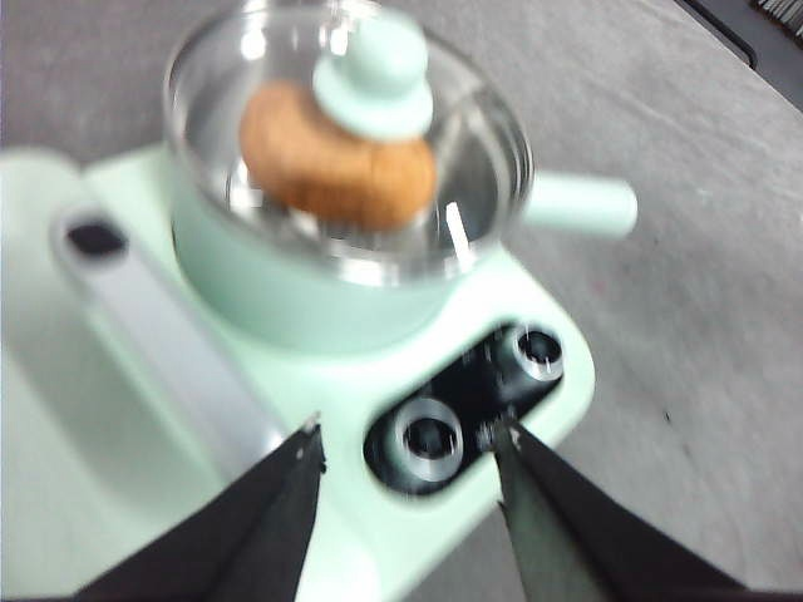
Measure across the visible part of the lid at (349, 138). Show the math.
Actual size ≈ 14.9 cm
Edges: (190, 35), (499, 236)
Size in pixels = √((499 − 190)² + (236 − 35)²) = 369 px
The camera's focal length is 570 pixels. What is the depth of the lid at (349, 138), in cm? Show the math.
Depth = focal length × actual size / size in pixels = 570 × 14.9 / 369 = 23.0 cm
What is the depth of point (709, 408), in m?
0.42
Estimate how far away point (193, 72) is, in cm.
23.0
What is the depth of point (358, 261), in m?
0.21
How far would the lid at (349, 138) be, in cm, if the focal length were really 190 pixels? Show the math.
Depth = focal length × actual size / size in pixels = 190 × 14.9 / 369 = 7.7 cm
